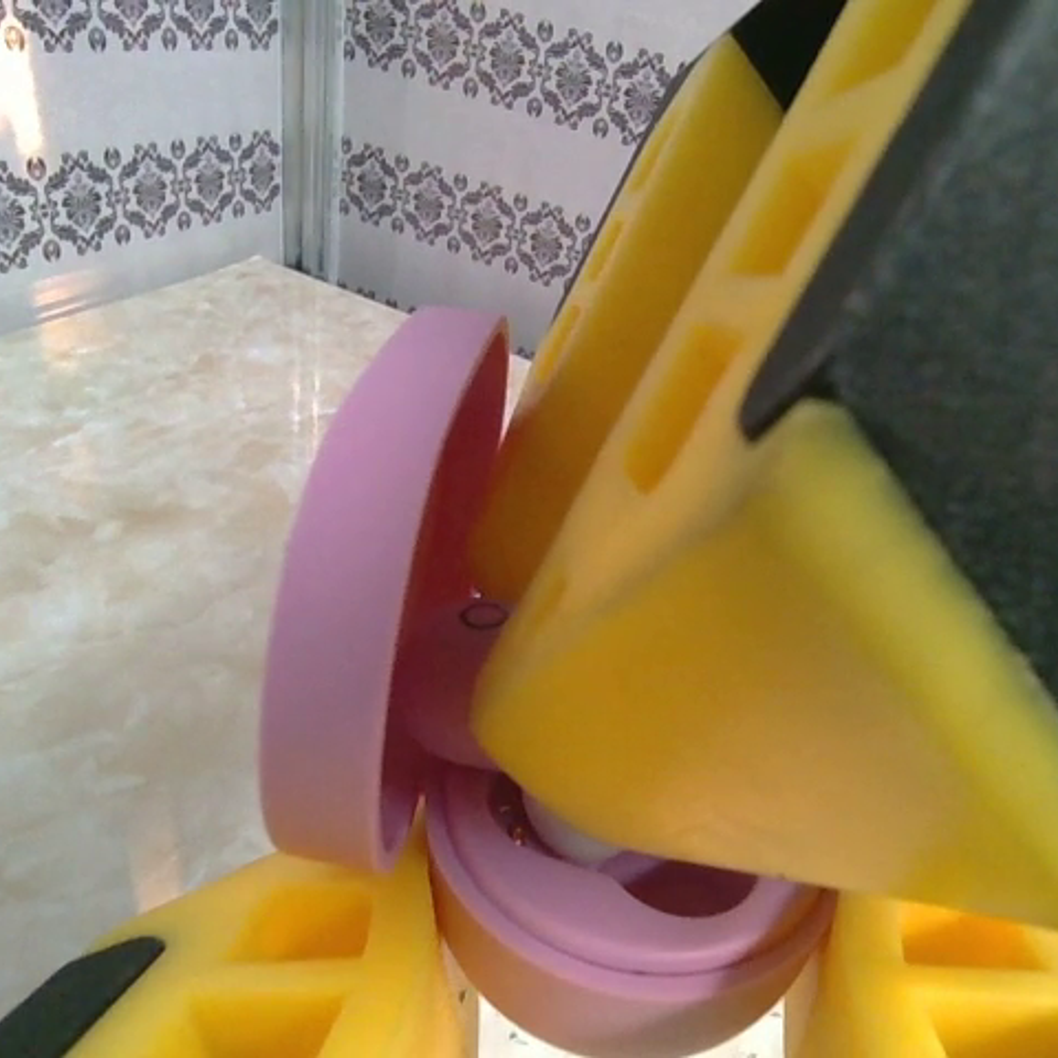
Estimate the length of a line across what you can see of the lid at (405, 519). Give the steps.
Real size ≈ 4.6 cm
Edge pixels: (342, 862), (444, 309)
Size in pixels = √((444 - 342)² + (862 - 309)²) = 562 px
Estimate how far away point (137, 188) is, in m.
0.652
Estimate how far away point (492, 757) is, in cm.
6.5
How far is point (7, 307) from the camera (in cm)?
59.2
